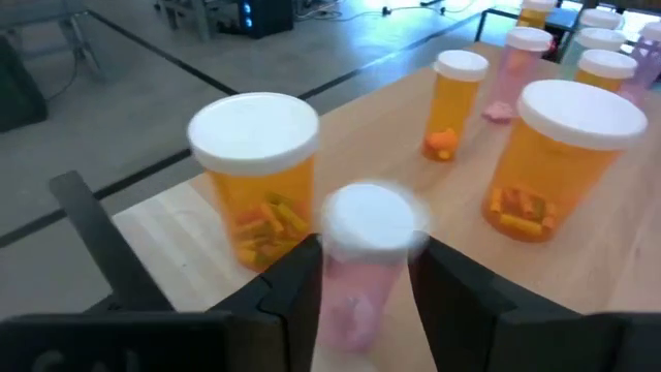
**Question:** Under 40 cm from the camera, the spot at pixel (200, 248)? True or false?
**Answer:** True

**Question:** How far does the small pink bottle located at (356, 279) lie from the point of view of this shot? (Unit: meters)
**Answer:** The camera is 0.095 m from the small pink bottle located at (356, 279).

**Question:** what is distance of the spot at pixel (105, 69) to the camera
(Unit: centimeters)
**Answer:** About 253.1 cm from the camera.

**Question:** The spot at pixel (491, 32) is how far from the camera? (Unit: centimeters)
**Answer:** It's about 320.9 cm away.

